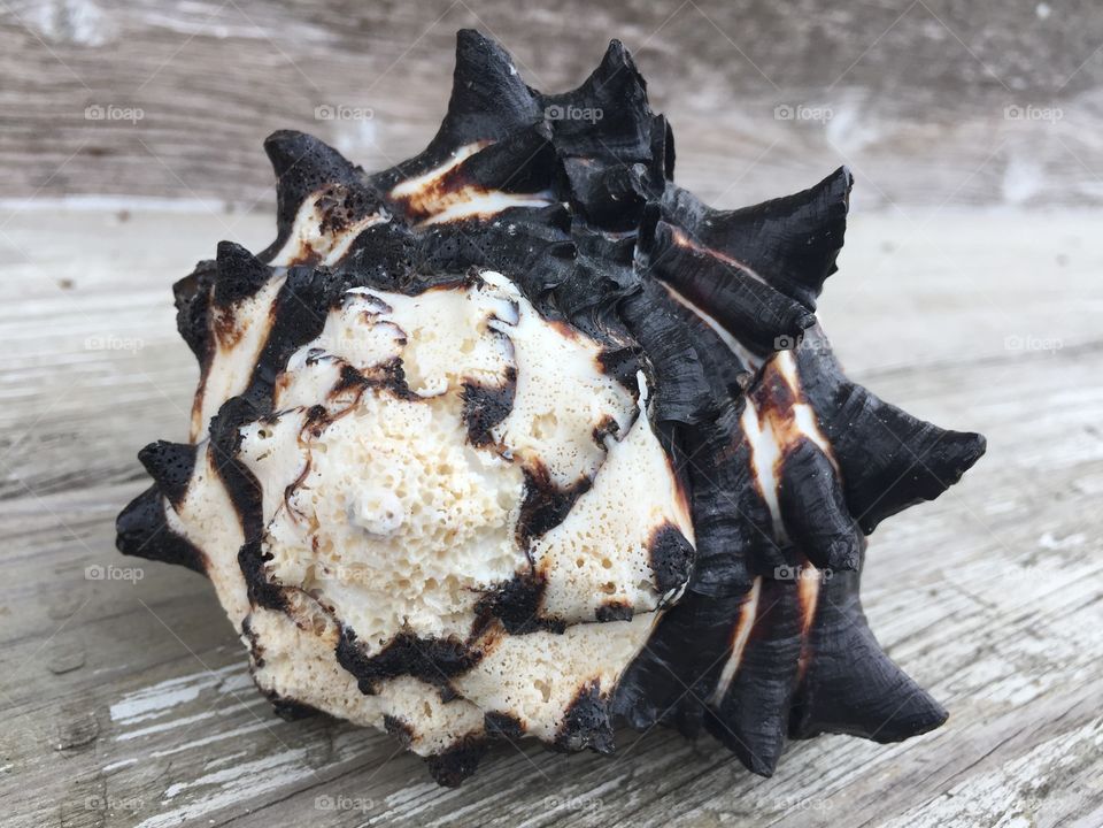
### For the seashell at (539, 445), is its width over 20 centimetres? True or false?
false

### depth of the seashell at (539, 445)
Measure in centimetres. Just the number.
13.2

